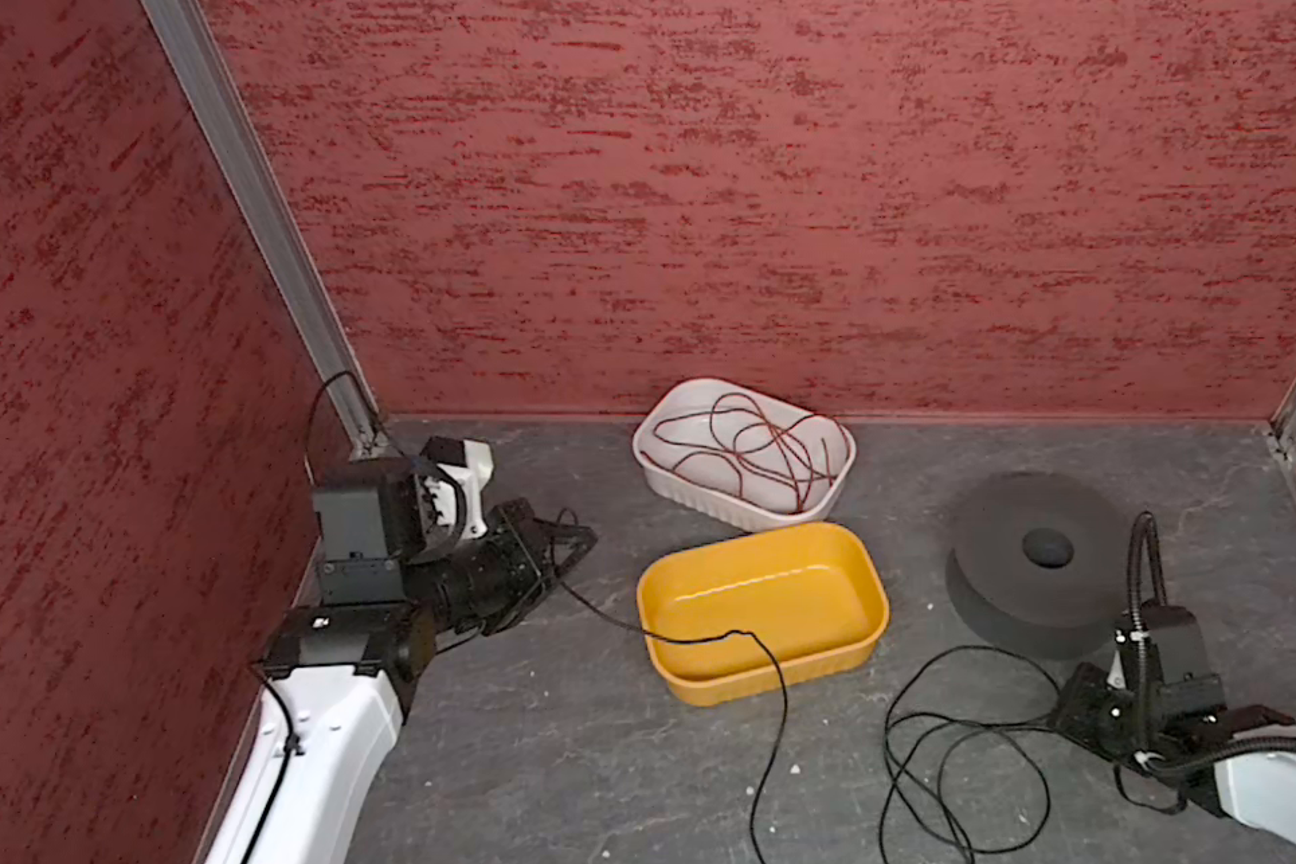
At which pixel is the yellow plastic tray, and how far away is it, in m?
(814, 598), 1.068 m
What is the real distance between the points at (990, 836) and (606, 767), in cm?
37.1
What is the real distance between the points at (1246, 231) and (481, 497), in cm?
84.8
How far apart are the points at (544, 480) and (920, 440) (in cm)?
47.1
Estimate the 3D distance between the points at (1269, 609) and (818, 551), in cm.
49.9
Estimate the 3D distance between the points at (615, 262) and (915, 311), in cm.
34.7
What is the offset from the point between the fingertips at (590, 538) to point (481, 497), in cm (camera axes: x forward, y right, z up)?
-7.5, -6.6, 3.2
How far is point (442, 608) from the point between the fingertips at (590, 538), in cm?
16.1
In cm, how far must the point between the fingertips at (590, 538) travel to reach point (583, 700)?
26.4
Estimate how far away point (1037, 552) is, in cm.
104.5
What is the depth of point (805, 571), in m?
1.082
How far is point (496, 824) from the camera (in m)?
0.915
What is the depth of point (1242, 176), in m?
1.002
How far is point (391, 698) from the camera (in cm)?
56.0
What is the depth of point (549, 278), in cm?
110.6
